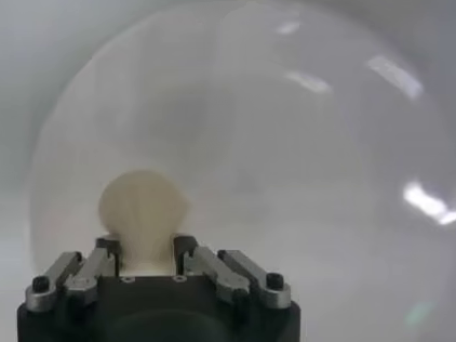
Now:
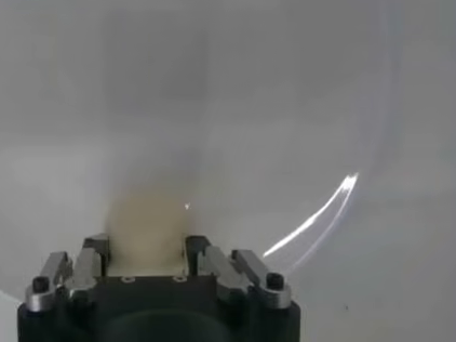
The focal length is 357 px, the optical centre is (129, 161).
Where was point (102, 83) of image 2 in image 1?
[199, 217]
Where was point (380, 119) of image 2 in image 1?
[442, 275]
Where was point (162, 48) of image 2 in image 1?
[253, 194]
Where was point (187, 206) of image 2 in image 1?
hidden
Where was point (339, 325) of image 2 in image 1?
out of view
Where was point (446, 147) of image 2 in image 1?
out of view
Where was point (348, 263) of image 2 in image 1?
out of view
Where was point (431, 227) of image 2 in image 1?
out of view
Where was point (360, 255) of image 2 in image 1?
out of view
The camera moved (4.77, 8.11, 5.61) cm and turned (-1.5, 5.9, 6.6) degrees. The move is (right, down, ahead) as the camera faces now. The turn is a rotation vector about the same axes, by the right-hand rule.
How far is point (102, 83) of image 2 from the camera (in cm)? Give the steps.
In image 1: (199, 217)
Lens distortion: small
Without the rotation = (199, 217) rotated by (1.5, -5.9, -6.6) degrees = (167, 201)
Disparity in y = 201 - 83 = 118 px
Pixels from centre = 201 - 161 = 40 px
Depth = (focal length * move down - pixels from centre * move ahead) / disparity = (357 * 8.11 - 40 * 5.61) / 118 = (2895.27 - 224.4) / 118 = 2670.87 / 118 = 22.6 cm
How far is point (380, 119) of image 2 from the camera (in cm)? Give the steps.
In image 1: (442, 275)
Lens distortion: small
Without the rotation = (442, 275) rotated by (1.5, -5.9, -6.6) degrees = (390, 225)
Disparity in y = 225 - 119 = 106 px
Pixels from centre = 225 - 161 = 64 px
Depth = (focal length * move down - pixels from centre * move ahead) / disparity = (357 * 8.11 - 64 * 5.61) / 106 = (2895.27 - 359.04) / 106 = 2536.23 / 106 = 23.9 cm
